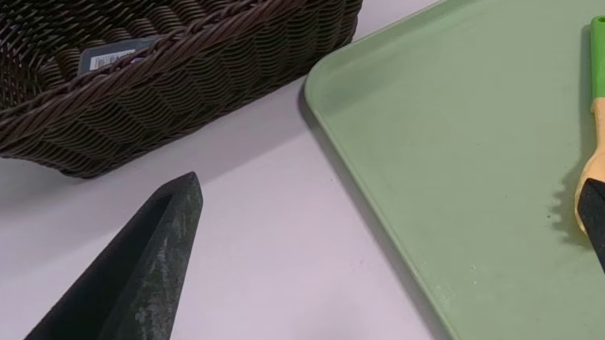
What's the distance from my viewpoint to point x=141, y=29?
44.4 cm
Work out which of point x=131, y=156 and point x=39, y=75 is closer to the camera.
point x=131, y=156
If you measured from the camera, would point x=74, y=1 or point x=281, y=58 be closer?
point x=281, y=58
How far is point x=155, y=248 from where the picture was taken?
9.7 cm
